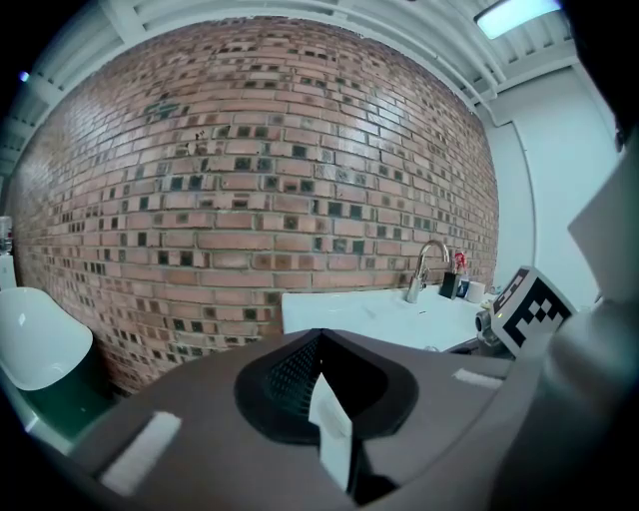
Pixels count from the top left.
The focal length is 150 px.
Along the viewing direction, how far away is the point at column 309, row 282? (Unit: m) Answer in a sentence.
The distance between the lens and the point at column 309, row 282 is 0.499 m.
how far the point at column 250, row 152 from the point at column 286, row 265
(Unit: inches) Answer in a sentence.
As the crow flies, the point at column 250, row 152 to the point at column 286, row 265 is 15.2 in.
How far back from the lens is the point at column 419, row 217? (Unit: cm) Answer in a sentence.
Along the camera's viewing axis, the point at column 419, row 217 is 59.0 cm out.
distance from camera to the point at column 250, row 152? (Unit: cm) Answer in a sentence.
Along the camera's viewing axis, the point at column 250, row 152 is 39.9 cm out.
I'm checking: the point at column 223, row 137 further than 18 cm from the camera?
yes
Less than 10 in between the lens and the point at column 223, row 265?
no
